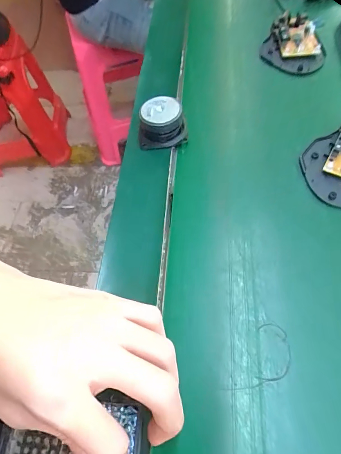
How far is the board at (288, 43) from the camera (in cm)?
39.4
